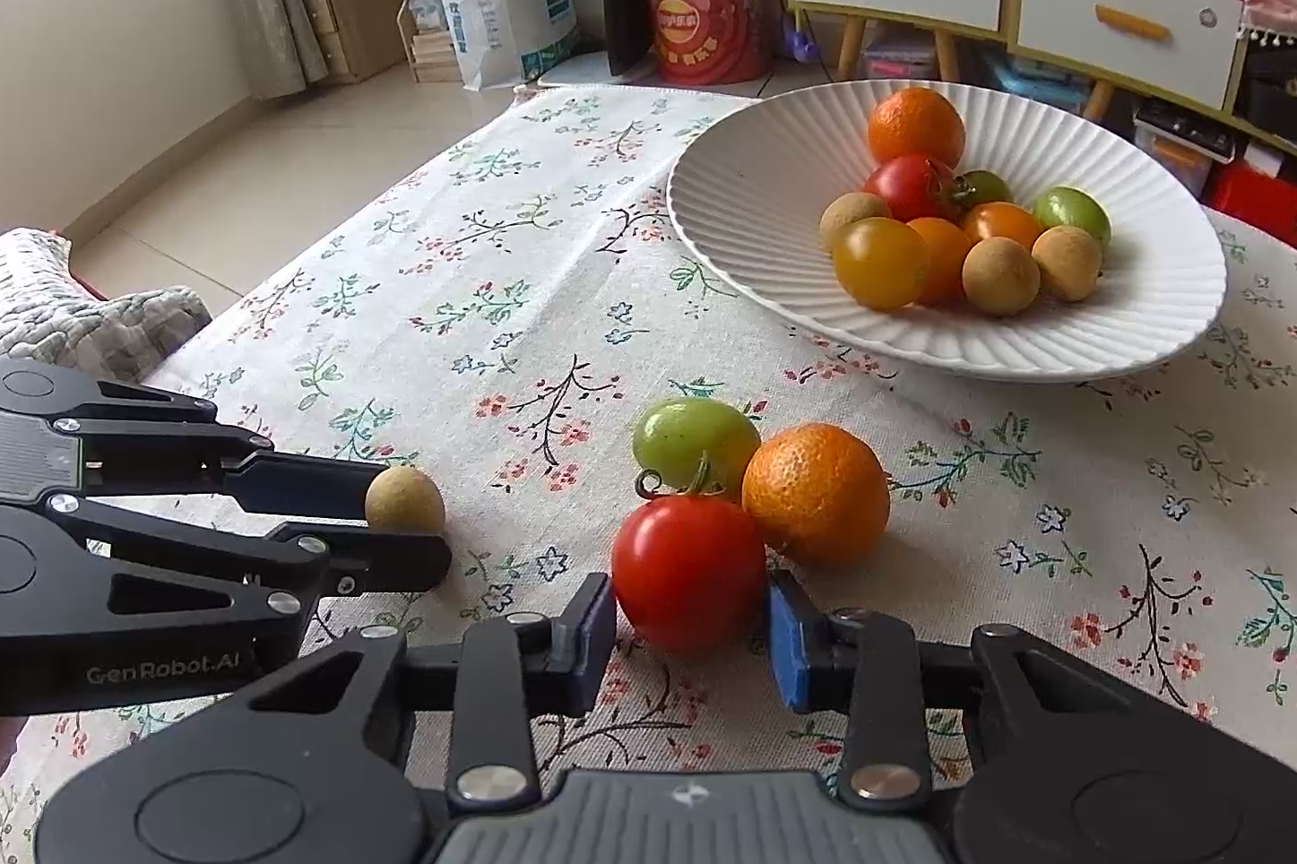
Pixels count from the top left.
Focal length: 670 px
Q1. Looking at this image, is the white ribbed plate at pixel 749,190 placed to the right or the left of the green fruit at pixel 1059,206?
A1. left

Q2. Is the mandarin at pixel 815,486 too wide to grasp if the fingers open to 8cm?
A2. nope

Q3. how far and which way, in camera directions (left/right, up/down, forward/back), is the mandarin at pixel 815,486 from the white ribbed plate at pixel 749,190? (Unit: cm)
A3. right: 1; down: 10; back: 9

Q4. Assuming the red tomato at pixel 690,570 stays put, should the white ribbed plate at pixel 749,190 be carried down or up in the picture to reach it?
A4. down

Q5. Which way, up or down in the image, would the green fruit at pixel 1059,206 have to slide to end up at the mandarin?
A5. down

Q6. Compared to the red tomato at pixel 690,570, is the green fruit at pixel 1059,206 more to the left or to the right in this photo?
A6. right

